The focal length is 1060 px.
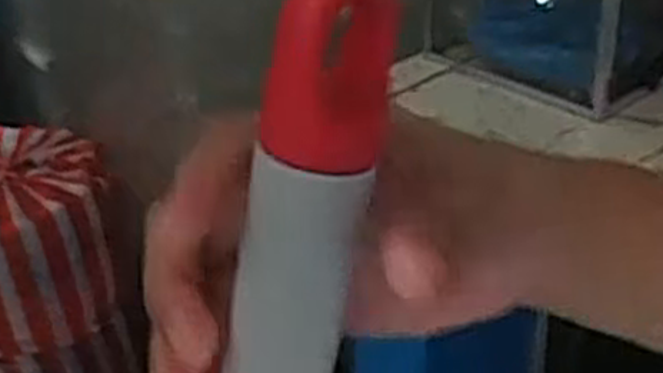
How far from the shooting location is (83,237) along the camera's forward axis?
5.111 ft

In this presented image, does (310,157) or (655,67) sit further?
(655,67)

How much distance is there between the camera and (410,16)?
116.1 centimetres

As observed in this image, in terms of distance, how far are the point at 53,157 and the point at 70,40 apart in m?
0.182

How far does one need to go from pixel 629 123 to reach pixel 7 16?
105.3cm

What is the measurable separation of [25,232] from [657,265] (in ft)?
4.233

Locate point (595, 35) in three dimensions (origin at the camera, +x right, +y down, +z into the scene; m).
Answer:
(0.265, -0.154, 1.096)

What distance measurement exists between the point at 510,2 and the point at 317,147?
0.932 metres

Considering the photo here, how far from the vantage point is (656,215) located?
14.06 inches

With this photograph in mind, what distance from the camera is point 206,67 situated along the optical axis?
1.357 m

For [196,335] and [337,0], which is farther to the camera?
[196,335]

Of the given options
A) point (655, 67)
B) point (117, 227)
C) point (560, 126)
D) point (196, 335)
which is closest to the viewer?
point (196, 335)

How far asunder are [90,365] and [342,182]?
4.664 ft

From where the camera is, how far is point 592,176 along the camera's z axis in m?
0.354

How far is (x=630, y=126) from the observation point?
42.28 inches

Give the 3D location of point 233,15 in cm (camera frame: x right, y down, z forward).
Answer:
(-12.8, -22.4, 137.8)

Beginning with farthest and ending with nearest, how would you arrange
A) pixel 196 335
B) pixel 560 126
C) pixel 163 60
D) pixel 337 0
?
1. pixel 163 60
2. pixel 560 126
3. pixel 196 335
4. pixel 337 0

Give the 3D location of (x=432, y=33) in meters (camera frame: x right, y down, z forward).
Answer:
(0.111, -0.169, 1.184)

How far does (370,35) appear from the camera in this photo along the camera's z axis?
245mm

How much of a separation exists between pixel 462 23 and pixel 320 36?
95.9 cm

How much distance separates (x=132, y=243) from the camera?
1.587m

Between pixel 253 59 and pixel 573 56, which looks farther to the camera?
pixel 253 59

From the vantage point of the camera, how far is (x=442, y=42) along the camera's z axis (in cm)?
119.4
